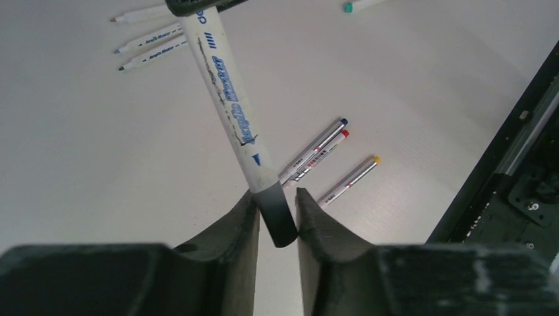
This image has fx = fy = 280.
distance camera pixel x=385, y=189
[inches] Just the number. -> 14.7
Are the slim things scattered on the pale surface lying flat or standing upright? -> Lying flat
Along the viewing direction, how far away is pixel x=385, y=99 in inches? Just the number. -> 14.8
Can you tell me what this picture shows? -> A close-up marker with a white barrel and blue printing is seen above a pale grey surface where several other slim markers are lying, with dark gripper fingers at the bottom edge.
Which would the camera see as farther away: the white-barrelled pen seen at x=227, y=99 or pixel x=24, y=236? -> pixel x=24, y=236
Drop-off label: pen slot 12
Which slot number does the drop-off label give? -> Slot 12
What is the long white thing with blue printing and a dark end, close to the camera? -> A marker pen
